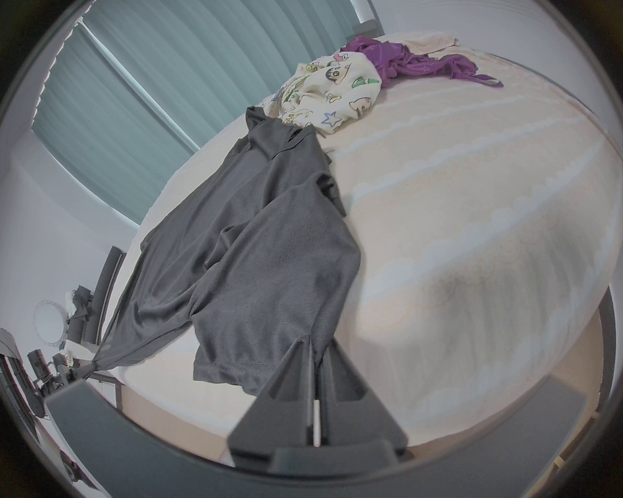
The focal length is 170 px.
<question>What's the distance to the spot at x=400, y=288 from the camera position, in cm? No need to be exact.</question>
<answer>9 cm.</answer>
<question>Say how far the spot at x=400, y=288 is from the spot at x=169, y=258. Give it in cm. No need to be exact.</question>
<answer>34 cm.</answer>
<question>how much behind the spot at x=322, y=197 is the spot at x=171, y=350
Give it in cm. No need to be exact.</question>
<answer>3 cm.</answer>
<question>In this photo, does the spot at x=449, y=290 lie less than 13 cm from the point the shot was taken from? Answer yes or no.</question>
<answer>Yes.</answer>
